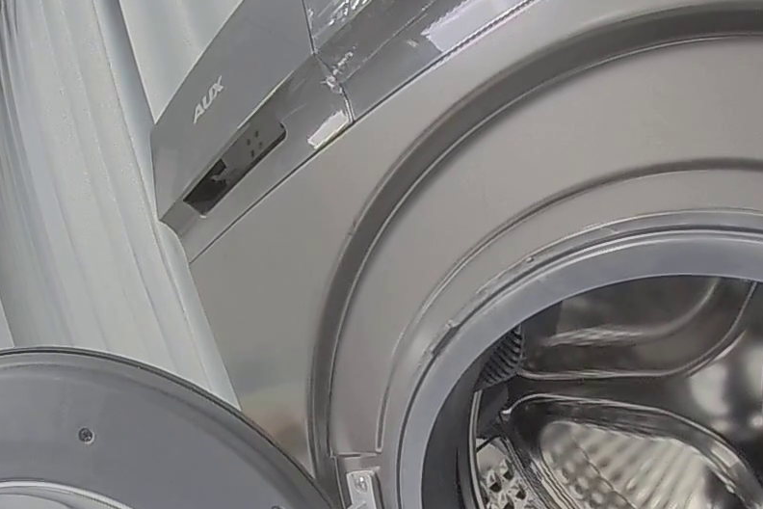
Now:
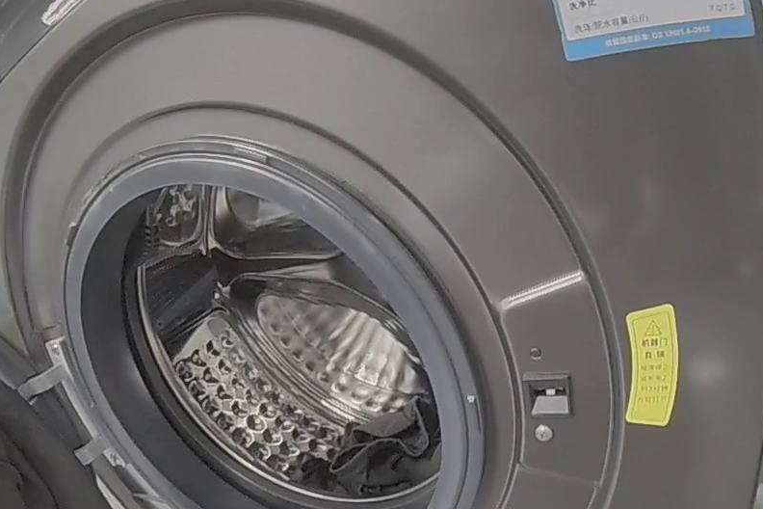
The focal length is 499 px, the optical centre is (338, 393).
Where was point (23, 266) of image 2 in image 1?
[334, 373]
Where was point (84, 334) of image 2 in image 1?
[422, 470]
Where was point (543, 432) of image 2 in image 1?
out of view
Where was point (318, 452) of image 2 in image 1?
out of view
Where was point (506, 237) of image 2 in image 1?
out of view
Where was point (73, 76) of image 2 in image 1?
[485, 115]
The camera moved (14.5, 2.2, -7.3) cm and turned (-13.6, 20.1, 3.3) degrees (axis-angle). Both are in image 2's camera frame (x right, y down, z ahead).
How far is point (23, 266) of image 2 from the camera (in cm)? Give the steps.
In image 1: (334, 373)
Lens distortion: too large to triangulate
Depth ~ 36.3 cm
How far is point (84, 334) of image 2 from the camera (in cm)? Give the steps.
In image 1: (422, 470)
Lens distortion: too large to triangulate
Depth ~ 36.4 cm
